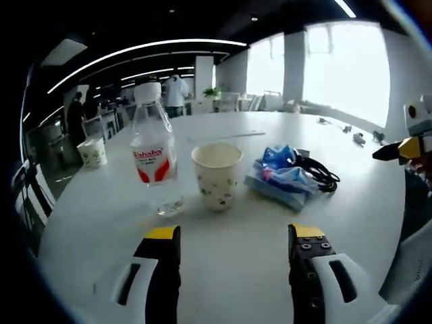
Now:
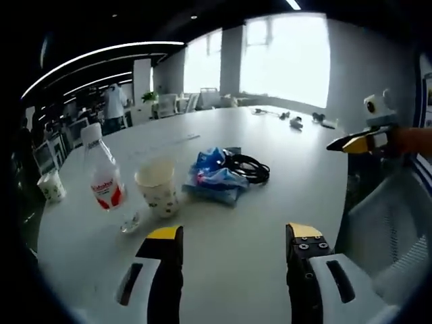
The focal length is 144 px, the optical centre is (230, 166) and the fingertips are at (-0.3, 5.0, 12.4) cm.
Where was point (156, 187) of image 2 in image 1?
[217, 169]
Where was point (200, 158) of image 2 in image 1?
[267, 154]
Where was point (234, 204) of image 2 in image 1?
[299, 210]
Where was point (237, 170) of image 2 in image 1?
[307, 174]
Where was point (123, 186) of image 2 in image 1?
[174, 161]
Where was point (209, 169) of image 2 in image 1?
[277, 167]
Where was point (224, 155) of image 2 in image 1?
[294, 155]
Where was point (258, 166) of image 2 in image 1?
[327, 174]
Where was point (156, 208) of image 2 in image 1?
[208, 197]
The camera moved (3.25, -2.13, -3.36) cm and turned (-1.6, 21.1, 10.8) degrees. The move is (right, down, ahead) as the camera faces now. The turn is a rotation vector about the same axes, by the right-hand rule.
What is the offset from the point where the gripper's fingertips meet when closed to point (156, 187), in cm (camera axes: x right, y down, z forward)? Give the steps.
In image 1: (217, 169)
Lens distortion: too large to triangulate
Depth by eye ≈ 17.6 cm
Right of the camera ≈ -10.2 cm
Down from the camera ≈ 2.9 cm
Offset = (right, down, depth) - fingertips = (-10.2, 2.9, 17.6) - (-0.3, 5.0, 12.4) = (-9.9, -2.1, 5.2) cm
Between the fingers? no
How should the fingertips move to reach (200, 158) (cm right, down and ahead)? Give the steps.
In image 1: (267, 154)
Lens distortion: too large to triangulate
Depth by eye ≈ 35.1 cm
Right of the camera ≈ -7.5 cm
Down from the camera ≈ -1.9 cm
Offset = (right, down, depth) - fingertips = (-7.5, -1.9, 35.1) - (-0.3, 5.0, 12.4) = (-7.2, -6.9, 22.7) cm
Between the fingers? no
